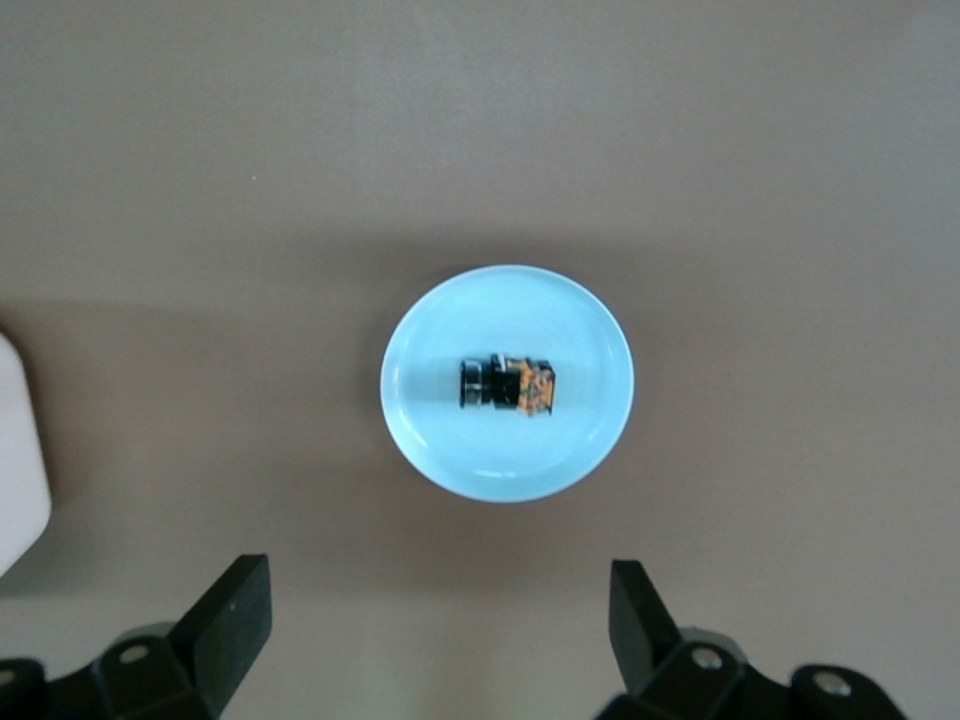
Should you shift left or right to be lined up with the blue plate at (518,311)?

right

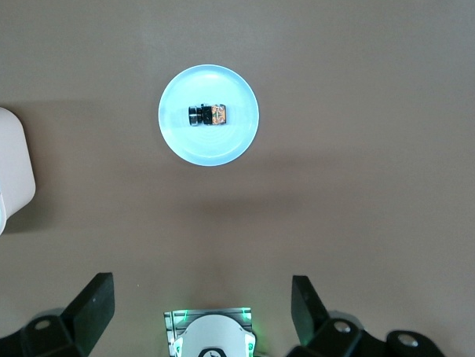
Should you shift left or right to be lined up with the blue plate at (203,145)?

left

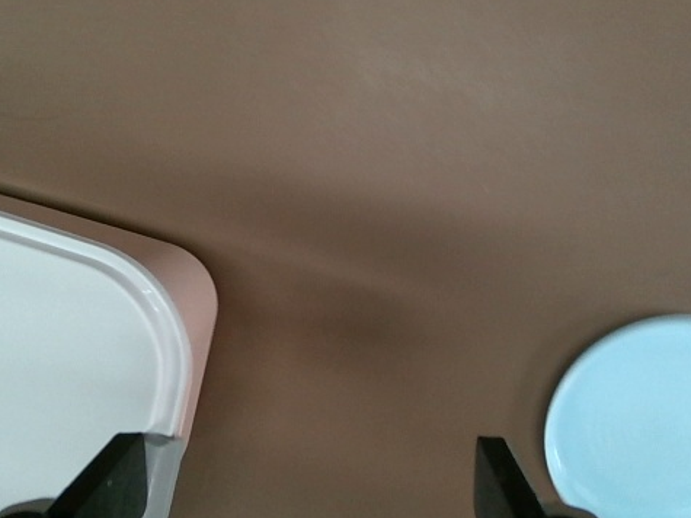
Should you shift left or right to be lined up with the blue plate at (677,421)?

right

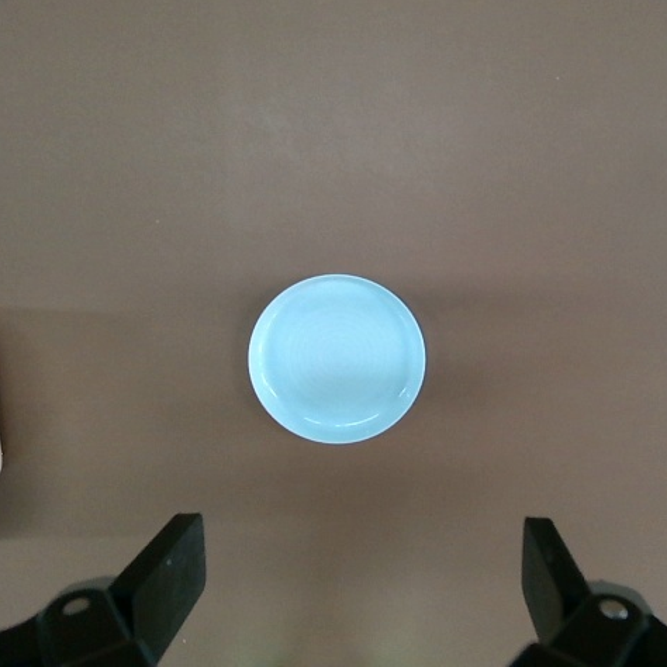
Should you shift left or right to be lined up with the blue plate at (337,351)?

left

